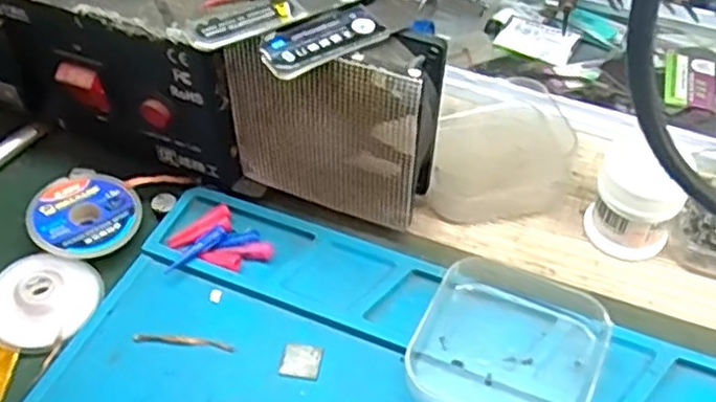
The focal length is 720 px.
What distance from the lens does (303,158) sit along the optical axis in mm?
296

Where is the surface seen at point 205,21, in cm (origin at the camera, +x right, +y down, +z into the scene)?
(-5.4, -6.4, 25.6)

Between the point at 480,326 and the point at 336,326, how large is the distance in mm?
56

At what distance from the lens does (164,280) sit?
0.292 meters

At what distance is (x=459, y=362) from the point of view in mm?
263

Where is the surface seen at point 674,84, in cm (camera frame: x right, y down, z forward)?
(15.9, -5.9, 36.1)

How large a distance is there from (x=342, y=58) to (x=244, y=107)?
0.056 meters

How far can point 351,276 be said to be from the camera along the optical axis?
291 millimetres

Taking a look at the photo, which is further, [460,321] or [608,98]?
[608,98]

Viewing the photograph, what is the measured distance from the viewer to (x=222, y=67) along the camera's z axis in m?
0.271

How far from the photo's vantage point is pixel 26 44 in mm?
303

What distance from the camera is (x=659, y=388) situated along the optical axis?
0.840ft

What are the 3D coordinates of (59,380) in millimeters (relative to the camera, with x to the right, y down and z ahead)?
(-111, 67, 267)

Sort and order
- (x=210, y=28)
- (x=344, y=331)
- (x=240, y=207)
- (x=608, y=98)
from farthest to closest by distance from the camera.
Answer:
(x=608, y=98) > (x=240, y=207) > (x=344, y=331) > (x=210, y=28)

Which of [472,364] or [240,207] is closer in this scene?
[472,364]

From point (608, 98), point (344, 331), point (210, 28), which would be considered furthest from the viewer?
point (608, 98)

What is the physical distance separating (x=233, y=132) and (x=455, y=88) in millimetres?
111

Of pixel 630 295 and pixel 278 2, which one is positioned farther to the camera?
pixel 630 295

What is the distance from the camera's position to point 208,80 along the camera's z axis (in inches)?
10.79

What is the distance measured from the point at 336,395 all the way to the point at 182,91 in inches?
5.17

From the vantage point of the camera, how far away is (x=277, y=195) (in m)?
0.320

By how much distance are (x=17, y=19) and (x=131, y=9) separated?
0.055 meters

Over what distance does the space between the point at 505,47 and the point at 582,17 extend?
0.169 feet
